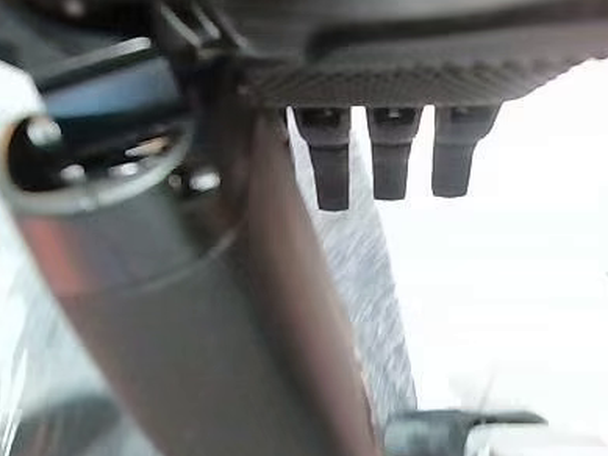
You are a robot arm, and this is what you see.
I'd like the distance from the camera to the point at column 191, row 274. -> 2.1 in
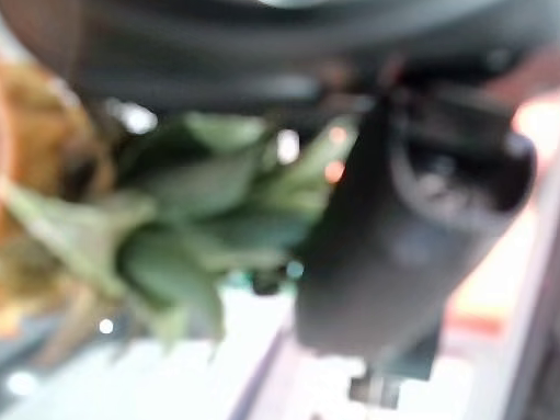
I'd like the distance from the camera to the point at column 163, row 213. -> 4.4 in
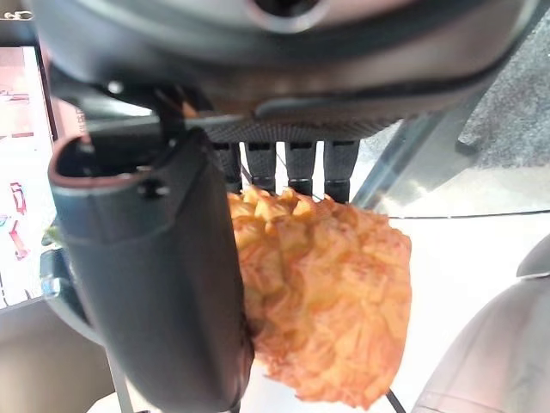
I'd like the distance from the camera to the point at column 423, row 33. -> 1.5 in
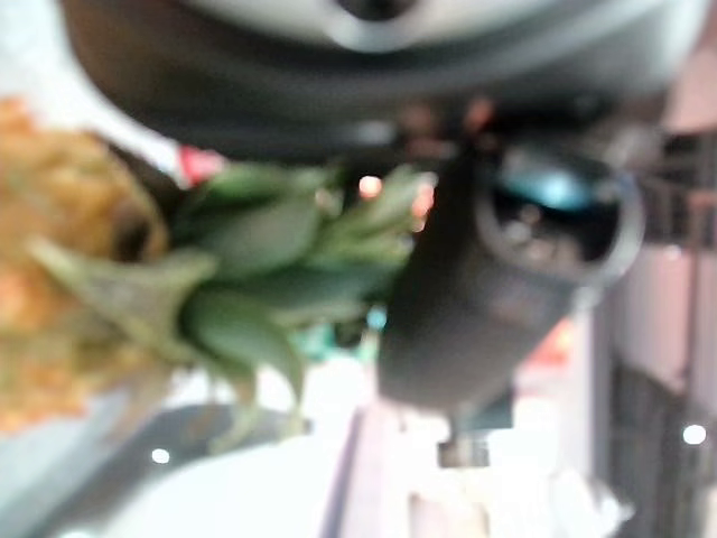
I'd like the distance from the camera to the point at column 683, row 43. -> 1.4 in
